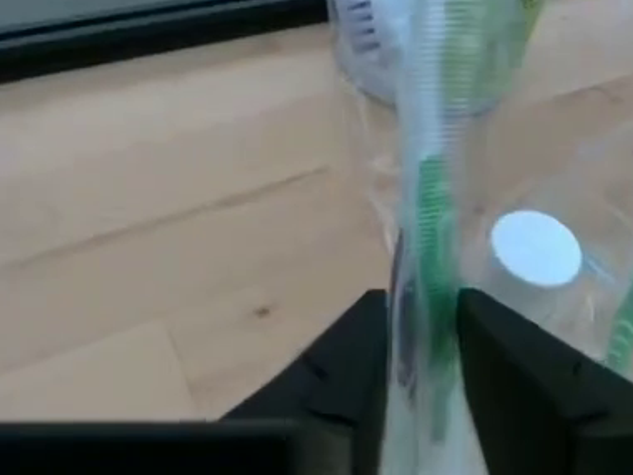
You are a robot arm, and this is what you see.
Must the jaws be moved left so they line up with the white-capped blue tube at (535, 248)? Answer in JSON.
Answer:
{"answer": false}
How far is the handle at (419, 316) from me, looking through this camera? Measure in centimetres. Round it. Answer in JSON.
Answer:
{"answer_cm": 10}
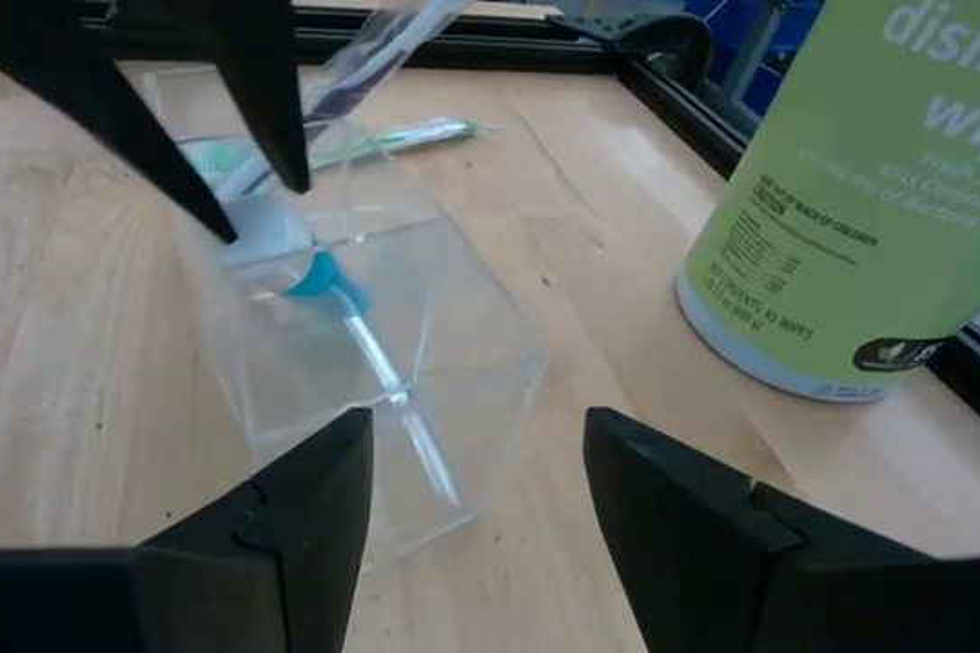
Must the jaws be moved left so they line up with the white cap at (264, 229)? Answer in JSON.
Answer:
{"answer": true}
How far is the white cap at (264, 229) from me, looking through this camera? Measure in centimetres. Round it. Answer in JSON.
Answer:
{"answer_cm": 16}
